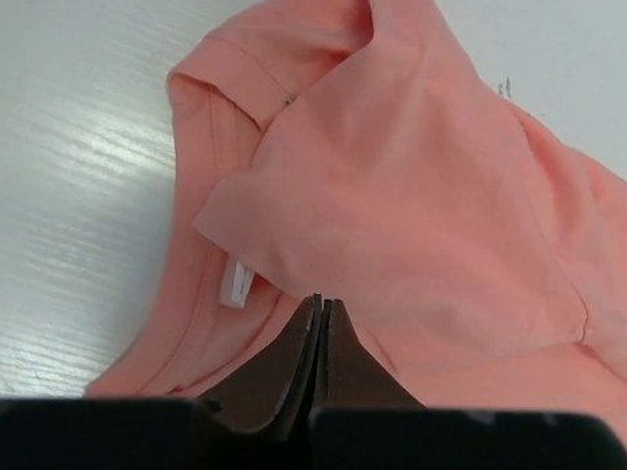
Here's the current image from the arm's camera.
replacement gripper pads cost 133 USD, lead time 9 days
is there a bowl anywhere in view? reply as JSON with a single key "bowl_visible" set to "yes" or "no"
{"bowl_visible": "no"}
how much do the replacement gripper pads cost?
The replacement gripper pads cost 133 USD.
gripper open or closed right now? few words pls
Closed, or very nearly
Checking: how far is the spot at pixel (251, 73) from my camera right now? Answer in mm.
~238 millimetres.
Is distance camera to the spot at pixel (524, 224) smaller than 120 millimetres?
No.
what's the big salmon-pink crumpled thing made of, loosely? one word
Fabric
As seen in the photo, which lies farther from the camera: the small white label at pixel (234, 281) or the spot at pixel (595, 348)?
The spot at pixel (595, 348).
